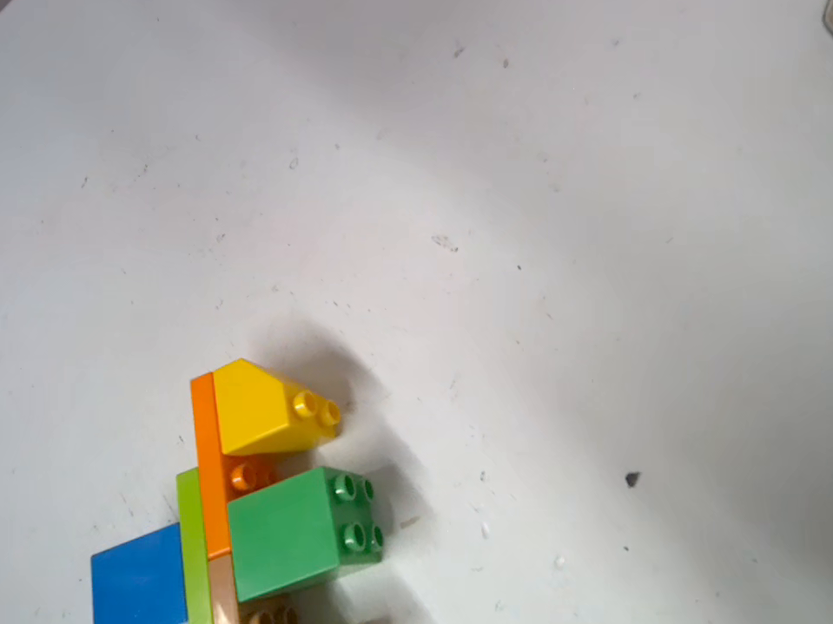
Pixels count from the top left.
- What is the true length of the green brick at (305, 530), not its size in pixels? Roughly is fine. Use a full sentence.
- Measured along its longest side, the green brick at (305, 530) is about 0.05 m.
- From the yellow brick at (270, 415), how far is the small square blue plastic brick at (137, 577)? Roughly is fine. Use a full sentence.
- A straight line from the yellow brick at (270, 415) to the small square blue plastic brick at (137, 577) would be 0.07 m long.
